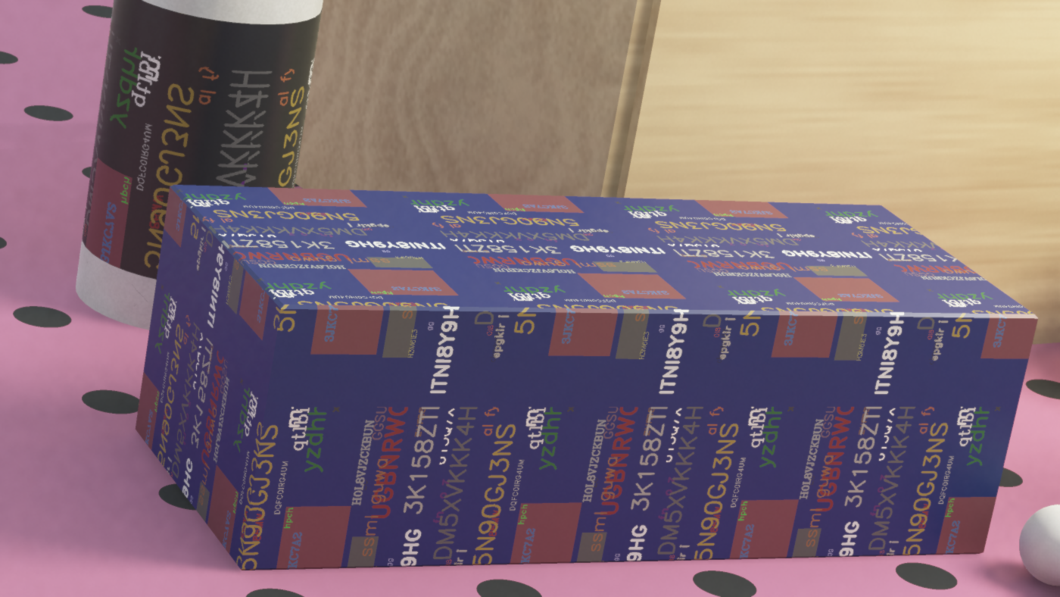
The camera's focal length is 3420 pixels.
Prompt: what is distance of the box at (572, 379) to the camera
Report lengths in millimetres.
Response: 821

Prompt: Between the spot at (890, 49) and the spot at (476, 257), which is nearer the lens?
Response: spot at (476, 257)

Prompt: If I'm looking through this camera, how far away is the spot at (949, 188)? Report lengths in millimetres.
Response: 1019

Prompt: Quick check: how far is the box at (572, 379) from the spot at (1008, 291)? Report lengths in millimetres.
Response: 266

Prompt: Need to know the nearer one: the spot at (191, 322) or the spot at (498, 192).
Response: spot at (191, 322)

